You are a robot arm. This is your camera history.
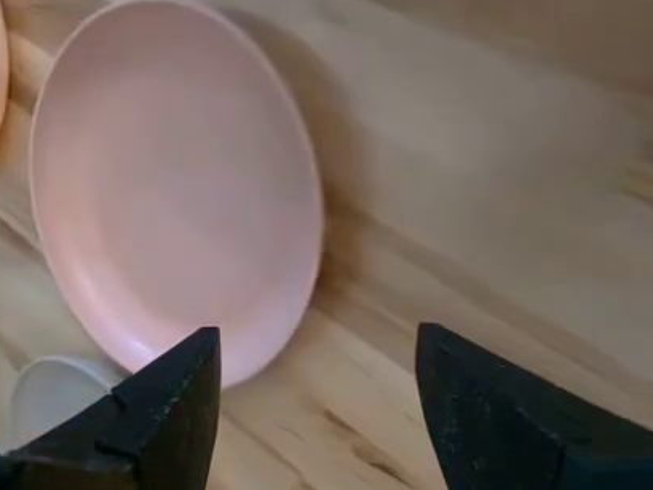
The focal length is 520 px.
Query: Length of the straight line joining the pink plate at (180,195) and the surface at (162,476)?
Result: Approximately 23.1 cm
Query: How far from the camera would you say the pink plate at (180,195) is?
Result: Approximately 27.8 cm
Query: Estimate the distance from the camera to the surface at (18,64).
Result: Approximately 32.2 cm
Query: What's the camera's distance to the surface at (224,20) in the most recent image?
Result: Approximately 22.4 cm
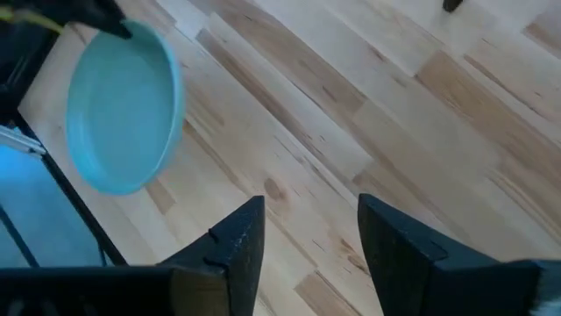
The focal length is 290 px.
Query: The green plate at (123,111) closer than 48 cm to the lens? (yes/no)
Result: Yes
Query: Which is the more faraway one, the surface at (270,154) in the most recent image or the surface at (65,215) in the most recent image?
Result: The surface at (65,215) in the most recent image
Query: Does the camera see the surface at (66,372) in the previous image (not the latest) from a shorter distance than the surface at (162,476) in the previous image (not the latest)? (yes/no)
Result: No
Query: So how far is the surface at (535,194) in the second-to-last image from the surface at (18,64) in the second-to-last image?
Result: Approximately 32.0 cm
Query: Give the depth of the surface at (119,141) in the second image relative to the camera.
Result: Approximately 32.4 cm
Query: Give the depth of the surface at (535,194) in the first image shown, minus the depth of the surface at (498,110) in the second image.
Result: -7.5 cm
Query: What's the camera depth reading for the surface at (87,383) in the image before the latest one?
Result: Approximately 34.9 cm
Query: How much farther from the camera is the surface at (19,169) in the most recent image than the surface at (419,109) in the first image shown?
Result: 28.9 cm
